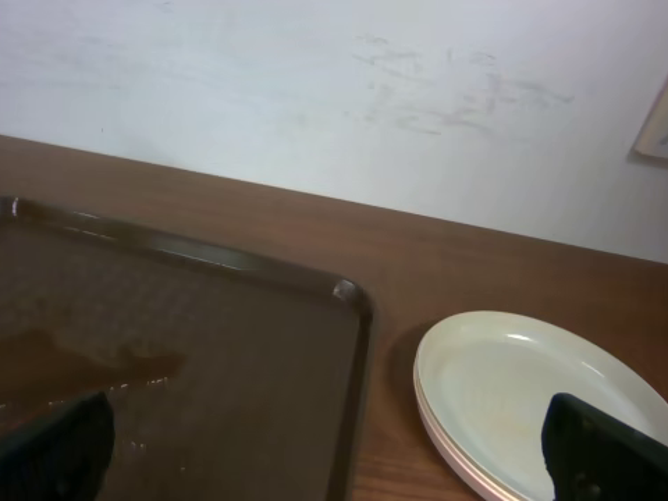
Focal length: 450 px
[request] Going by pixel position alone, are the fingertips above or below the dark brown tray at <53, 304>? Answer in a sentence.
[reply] The fingertips appear below the dark brown tray at <53, 304> in the picture.
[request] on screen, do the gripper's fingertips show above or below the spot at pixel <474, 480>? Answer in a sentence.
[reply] In the photo, the gripper's fingertips are above the spot at pixel <474, 480>.
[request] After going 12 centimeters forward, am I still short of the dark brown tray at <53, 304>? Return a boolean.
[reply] True
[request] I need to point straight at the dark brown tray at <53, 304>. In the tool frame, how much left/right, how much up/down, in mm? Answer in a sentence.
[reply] The in-plane displacement from the gripper axis to the dark brown tray at <53, 304> amounts to 213 millimeters to the left and 113 millimeters down.
